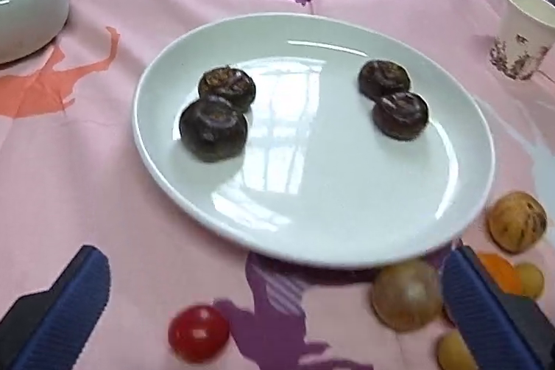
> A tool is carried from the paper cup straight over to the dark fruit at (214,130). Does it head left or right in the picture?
left
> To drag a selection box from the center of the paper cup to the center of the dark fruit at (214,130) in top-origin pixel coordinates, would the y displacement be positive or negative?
positive
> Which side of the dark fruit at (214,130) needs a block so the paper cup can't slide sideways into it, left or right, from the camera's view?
right
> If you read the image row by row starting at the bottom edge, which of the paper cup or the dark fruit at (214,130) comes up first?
the dark fruit
